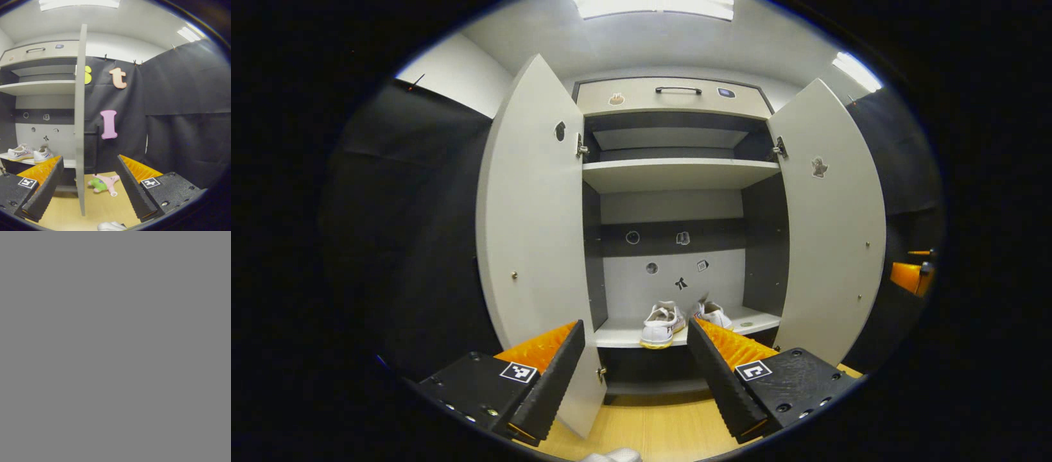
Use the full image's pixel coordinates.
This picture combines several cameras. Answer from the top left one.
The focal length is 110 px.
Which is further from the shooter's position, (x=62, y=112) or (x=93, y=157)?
(x=93, y=157)

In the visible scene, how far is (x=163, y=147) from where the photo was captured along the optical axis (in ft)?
2.940

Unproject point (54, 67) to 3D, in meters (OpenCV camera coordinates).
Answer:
(-0.357, -0.350, 0.494)

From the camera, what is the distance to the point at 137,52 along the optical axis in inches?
50.02

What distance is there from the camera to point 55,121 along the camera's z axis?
0.611m

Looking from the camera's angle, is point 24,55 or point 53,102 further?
point 53,102

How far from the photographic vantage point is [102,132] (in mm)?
984

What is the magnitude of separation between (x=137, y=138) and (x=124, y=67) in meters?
0.930

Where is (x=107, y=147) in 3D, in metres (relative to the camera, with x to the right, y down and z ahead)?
(-0.073, 0.366, 0.987)

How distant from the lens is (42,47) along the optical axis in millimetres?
324

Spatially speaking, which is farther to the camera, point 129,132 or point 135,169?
point 129,132

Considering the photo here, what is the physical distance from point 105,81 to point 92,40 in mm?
774

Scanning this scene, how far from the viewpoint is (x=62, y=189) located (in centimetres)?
37.0

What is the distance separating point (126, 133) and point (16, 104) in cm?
106.6

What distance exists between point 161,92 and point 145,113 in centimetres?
34.0

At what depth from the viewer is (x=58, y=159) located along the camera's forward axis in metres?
0.116

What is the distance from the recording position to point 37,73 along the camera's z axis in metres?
0.529
